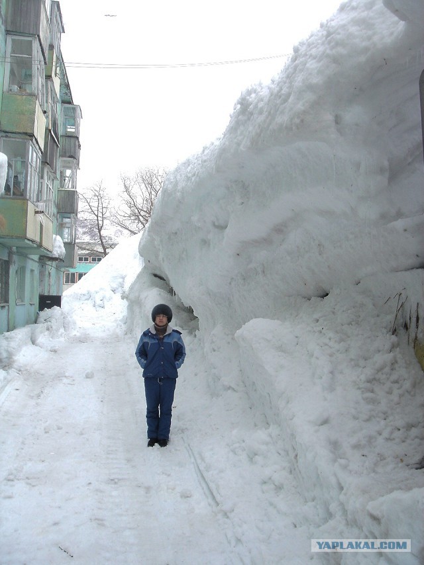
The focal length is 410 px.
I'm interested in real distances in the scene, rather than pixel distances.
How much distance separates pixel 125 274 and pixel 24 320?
826cm

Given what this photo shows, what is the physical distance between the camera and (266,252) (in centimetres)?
552

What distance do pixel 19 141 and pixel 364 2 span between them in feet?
32.3

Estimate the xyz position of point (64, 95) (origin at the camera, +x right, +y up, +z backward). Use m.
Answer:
(-7.13, 9.05, -19.95)

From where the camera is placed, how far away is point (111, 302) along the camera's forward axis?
719 inches

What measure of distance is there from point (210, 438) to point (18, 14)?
11.9 m

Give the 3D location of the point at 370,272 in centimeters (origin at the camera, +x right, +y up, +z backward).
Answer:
(156, 9, -405)

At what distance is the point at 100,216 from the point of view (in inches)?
1635

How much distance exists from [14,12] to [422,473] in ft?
43.6

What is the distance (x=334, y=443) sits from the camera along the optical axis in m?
2.99

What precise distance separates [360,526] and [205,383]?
3.95 metres

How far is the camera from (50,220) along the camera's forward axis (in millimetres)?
13250

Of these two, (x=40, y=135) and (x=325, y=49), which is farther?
(x=40, y=135)

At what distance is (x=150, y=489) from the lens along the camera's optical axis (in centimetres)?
350

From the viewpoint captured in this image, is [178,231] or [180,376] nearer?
[180,376]

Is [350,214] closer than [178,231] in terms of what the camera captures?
Yes

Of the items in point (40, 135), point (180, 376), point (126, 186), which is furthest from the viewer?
point (126, 186)

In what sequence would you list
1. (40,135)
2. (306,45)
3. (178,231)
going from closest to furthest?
(306,45) < (178,231) < (40,135)

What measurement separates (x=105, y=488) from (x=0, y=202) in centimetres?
854

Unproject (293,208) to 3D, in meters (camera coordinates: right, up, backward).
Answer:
(0.89, 0.81, -4.52)

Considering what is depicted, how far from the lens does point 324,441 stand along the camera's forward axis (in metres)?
2.99

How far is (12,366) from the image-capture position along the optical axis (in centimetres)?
772

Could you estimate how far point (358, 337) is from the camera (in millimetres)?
3822
